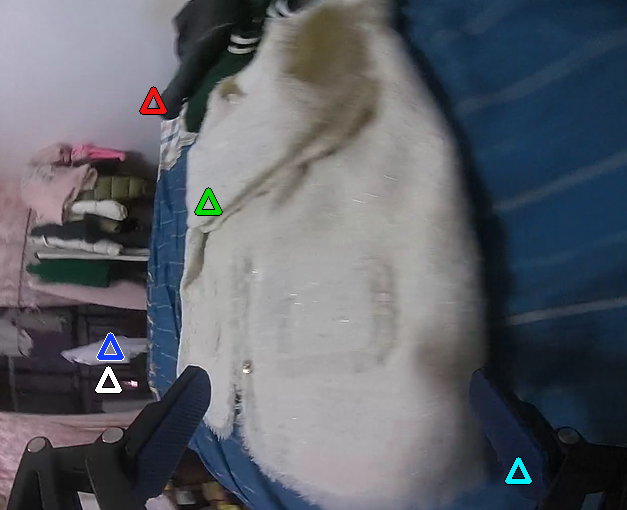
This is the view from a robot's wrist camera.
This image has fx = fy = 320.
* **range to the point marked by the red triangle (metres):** 1.3
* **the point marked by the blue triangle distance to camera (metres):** 1.7
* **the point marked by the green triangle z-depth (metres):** 0.4
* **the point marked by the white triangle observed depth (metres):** 2.1
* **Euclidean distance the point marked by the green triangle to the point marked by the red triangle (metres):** 1.4
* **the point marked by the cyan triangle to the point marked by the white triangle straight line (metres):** 2.9
